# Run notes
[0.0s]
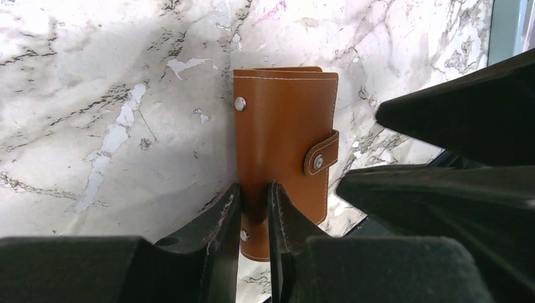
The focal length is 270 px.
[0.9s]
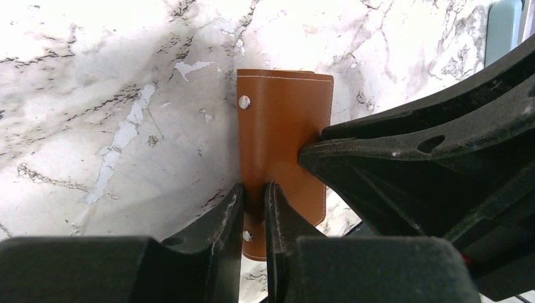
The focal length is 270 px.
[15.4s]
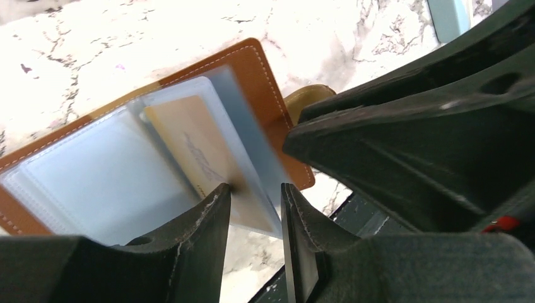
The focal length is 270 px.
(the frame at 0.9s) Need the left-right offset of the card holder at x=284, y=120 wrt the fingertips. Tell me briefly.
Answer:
For the card holder at x=284, y=120: 0.015 m to the right.
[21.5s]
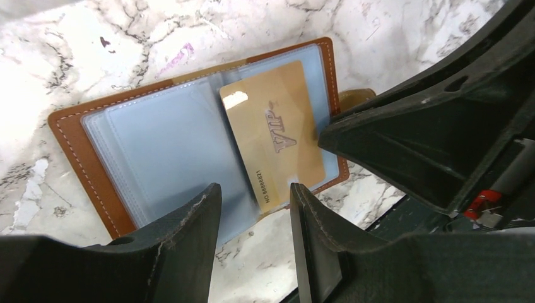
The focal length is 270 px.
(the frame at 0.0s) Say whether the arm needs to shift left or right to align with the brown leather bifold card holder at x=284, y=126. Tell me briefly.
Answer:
The brown leather bifold card holder at x=284, y=126? right.
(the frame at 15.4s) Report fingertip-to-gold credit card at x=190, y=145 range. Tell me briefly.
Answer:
roughly 0.044 m
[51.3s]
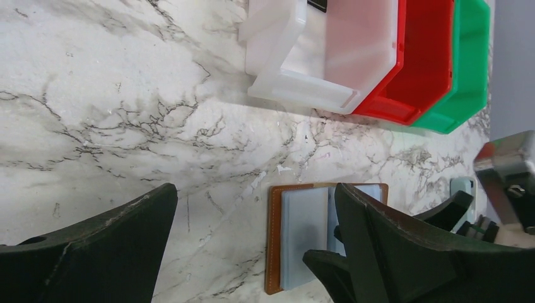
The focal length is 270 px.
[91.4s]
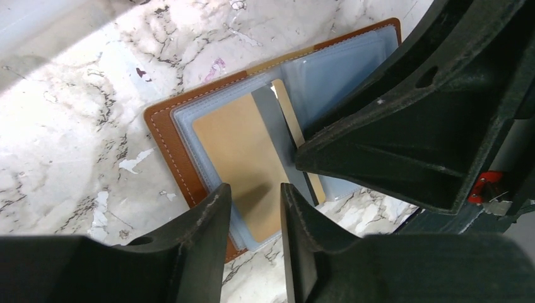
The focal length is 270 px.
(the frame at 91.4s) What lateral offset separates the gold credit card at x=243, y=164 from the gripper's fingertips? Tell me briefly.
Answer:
About 0.008 m to the left, I think.
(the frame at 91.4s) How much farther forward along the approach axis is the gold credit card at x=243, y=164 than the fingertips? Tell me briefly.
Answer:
Close to 0.012 m.
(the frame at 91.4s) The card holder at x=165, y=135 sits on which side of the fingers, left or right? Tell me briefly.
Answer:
Left.
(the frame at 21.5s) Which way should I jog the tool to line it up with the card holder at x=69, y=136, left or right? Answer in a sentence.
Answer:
For the card holder at x=69, y=136, it's left.
